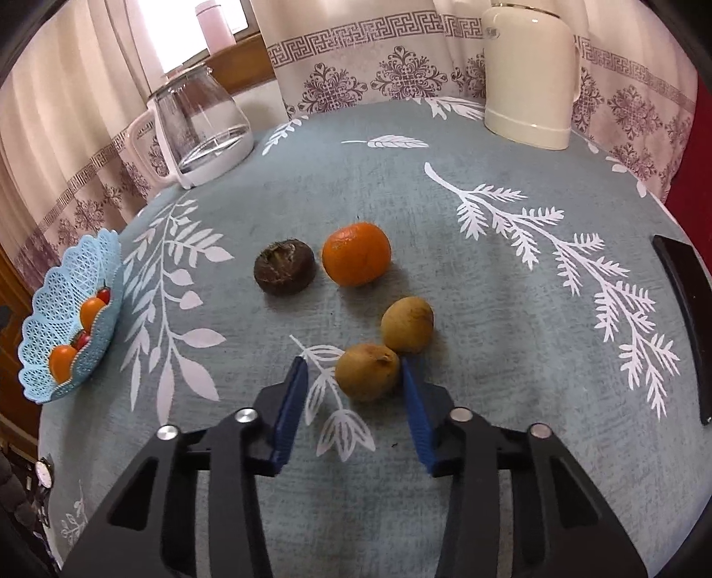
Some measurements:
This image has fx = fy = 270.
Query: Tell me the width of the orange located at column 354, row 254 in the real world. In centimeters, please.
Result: 3.9 centimetres.
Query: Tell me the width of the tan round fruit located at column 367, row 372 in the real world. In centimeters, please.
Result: 2.8 centimetres.
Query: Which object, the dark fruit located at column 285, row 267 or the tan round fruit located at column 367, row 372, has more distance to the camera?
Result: The dark fruit.
